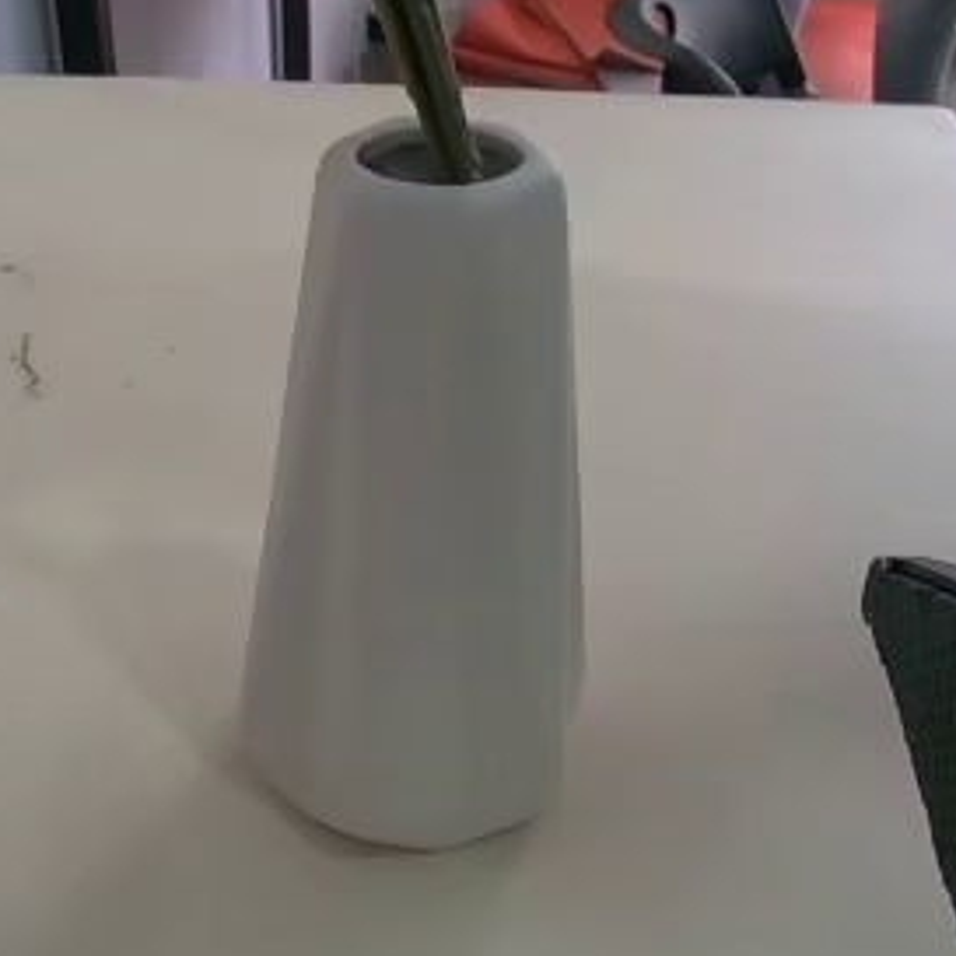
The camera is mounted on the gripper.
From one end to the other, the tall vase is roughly 140 millimetres.
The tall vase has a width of 59 millimetres.
